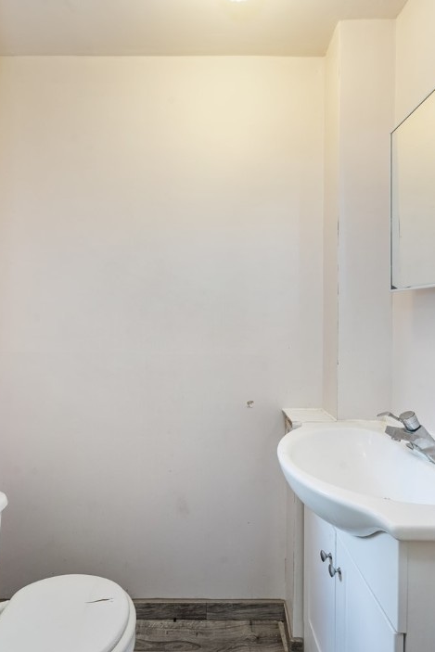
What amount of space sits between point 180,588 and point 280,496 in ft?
1.89

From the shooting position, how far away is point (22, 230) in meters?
1.48

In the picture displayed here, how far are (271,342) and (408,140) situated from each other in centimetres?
83

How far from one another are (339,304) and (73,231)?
3.64 ft

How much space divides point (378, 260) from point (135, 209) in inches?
38.5

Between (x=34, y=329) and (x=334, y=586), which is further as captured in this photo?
(x=34, y=329)

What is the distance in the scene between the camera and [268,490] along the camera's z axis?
150 cm

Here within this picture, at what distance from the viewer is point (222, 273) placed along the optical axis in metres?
1.48

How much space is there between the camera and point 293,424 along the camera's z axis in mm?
1314

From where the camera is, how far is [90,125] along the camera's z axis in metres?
1.46

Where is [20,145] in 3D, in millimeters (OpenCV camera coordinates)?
(-820, -754, 1469)

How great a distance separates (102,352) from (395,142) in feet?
4.36

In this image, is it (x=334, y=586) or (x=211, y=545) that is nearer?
(x=334, y=586)

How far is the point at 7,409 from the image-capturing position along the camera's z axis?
1495 mm

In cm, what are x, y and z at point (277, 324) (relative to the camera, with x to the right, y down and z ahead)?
(25, -1, 149)

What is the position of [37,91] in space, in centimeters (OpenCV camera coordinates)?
(-75, -97, 146)

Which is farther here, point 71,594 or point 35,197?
point 35,197

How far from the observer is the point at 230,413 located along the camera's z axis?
149 centimetres

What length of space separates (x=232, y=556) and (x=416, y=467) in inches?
36.9

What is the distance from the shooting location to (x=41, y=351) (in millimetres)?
1489

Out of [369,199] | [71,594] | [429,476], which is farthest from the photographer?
[369,199]

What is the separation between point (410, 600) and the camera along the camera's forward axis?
2.10ft

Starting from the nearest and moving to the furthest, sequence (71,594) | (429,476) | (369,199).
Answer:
(429,476), (71,594), (369,199)
